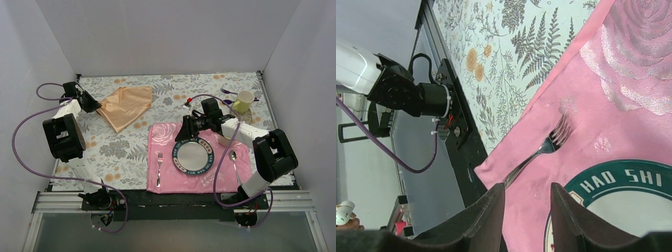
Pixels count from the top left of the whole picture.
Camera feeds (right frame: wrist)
Measured left/right from the fingertips, the silver fork seen at x=545, y=148 sits 20 millimeters right.
For the fingertips to be even with the silver fork seen at x=545, y=148, the arm must advance 115 millimeters.
Relative to the gripper, the plate seen at x=657, y=191 is on the right.
Counting only the direction the gripper points, the plate seen at x=657, y=191 is ahead of the jaw tips by 20 millimeters.
